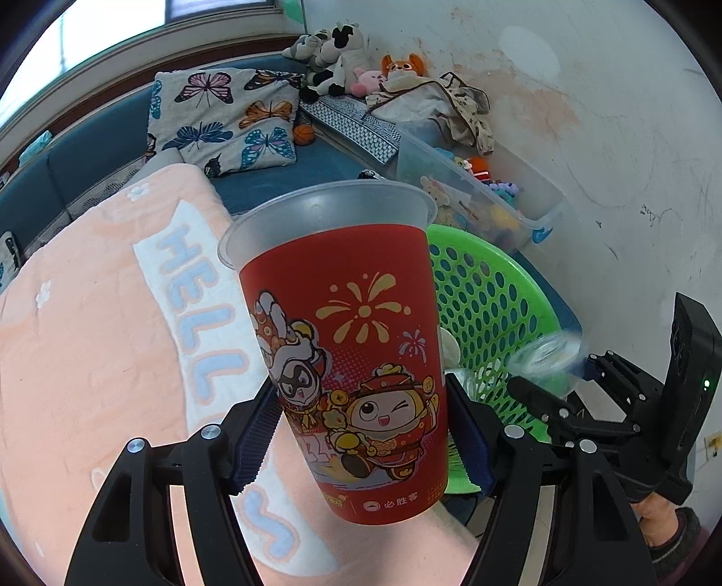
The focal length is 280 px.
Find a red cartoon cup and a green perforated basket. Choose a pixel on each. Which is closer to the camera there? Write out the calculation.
Red cartoon cup: at (332, 261), depth ≈ 7.2 cm
Green perforated basket: at (492, 306), depth ≈ 33.3 cm
Comparison: 7.2 < 33.3
Closer: red cartoon cup
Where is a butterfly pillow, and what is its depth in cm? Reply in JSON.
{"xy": [229, 119], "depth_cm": 71.8}
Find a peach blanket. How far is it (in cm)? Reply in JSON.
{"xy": [126, 332], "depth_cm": 19.3}
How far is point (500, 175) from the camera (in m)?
0.703
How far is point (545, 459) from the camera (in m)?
0.061
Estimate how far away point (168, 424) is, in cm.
16.5
